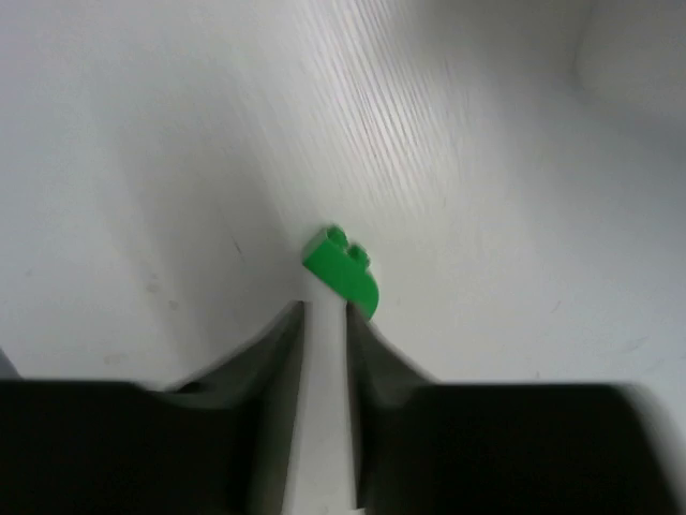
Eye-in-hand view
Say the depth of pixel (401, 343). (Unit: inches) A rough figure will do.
Approximately 4 inches.
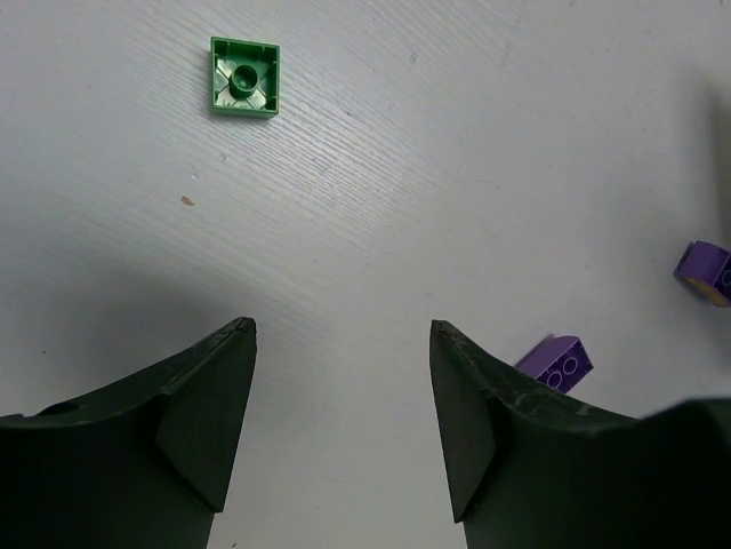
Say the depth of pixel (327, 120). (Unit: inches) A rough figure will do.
Approximately 10 inches.
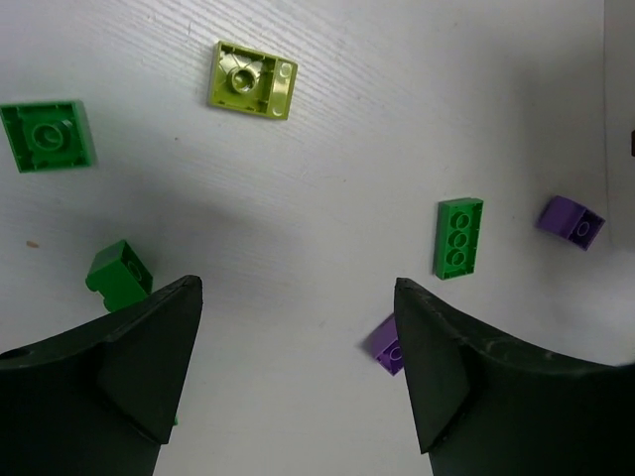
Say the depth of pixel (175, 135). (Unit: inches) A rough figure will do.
Approximately 9 inches.
